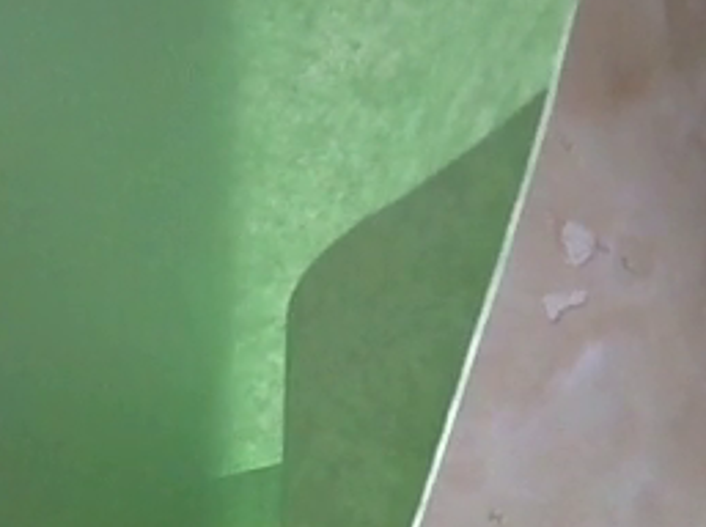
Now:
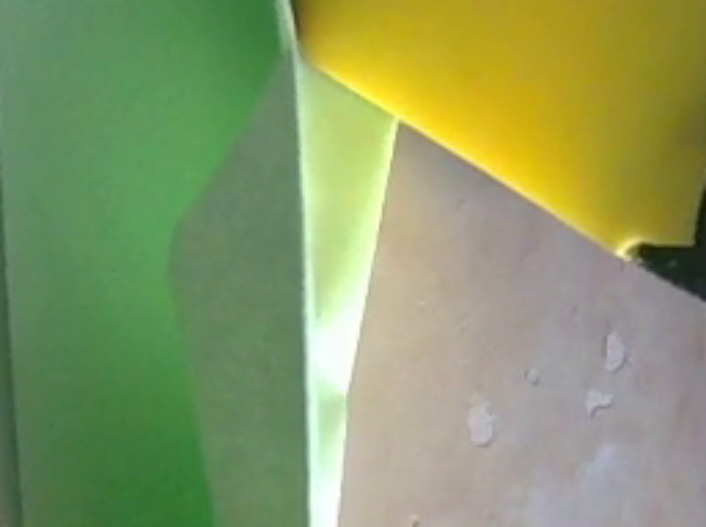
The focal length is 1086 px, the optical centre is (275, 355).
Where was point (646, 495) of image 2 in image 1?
[669, 382]
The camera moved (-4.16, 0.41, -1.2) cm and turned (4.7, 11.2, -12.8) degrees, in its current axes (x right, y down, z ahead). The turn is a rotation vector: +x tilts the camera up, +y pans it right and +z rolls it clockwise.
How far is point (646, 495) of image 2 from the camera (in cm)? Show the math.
Same point in image 1: (669, 382)
Lens distortion: small
Without the rotation = (669, 382) rotated by (-4.7, -11.2, 12.8) degrees = (421, 528)
Disparity in x = 421 - 646 = -225 px
Pixels from centre = 421 - 275 = 146 px
Depth = (focal length * move right - pixels from centre * move ahead) / disparity = (1086 * (-4.16) - 146 * (-1.2)) / (-225) = (-4517.76 - (-175.2)) / (-225) = -4342.56 / (-225) = 19.3 cm
